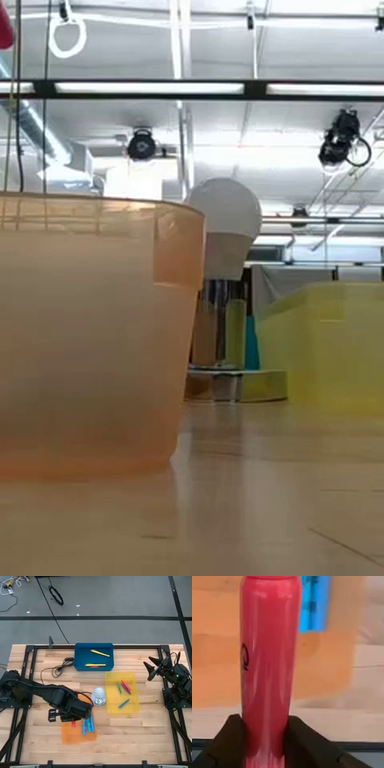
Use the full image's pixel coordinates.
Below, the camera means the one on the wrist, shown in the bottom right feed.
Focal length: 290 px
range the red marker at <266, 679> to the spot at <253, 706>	0.011 meters
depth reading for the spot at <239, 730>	0.089 meters
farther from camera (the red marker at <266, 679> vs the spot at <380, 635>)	the spot at <380, 635>
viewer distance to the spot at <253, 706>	0.089 meters
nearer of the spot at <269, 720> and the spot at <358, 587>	the spot at <269, 720>
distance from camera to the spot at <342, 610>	0.319 meters
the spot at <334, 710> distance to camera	0.387 meters
